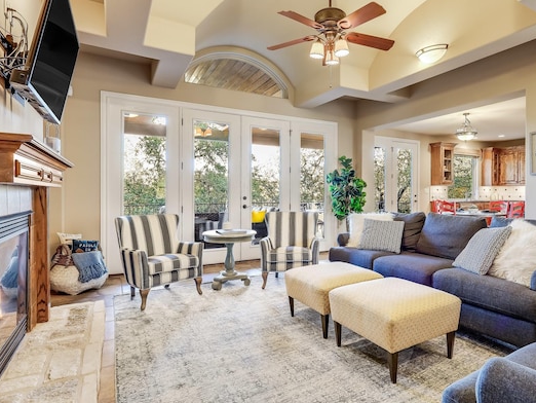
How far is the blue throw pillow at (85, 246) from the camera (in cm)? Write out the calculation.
Opposite edges: (71, 246), (99, 244)
True span ≈ 32.0 cm
Span in pixels = √((99 - 71)² + (246 - 244)²) = 28 px
Focal length ≈ 340 px
Distance = focal length · true span / span in pixels = 340 · 32.0 / 28 = 388.6 cm
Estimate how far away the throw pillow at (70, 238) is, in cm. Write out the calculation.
Opposite edges: (56, 235), (82, 237)
True span ≈ 29.2 cm
Span in pixels = √((82 - 56)² + (237 - 235)²) = 26 px
Distance = focal length · true span / span in pixels = 340 · 29.2 / 26 = 381.8 cm
